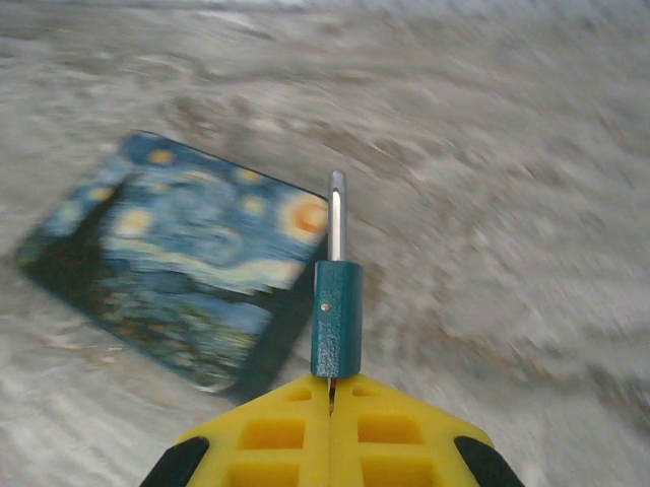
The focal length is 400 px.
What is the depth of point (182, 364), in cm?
19.8
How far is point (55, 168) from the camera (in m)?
0.388
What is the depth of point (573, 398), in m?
0.242
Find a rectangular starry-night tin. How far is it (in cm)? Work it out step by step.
Pixel: (186, 251)
Endpoints: (129, 342), (236, 165)
Apparent size = sqrt((236 - 129)**2 + (342 - 165)**2) = 207 px
Physical size ~ 12.6 cm
Depth = focal length * physical size / apparent size = 400 * 12.6 / 207 = 24.3 cm
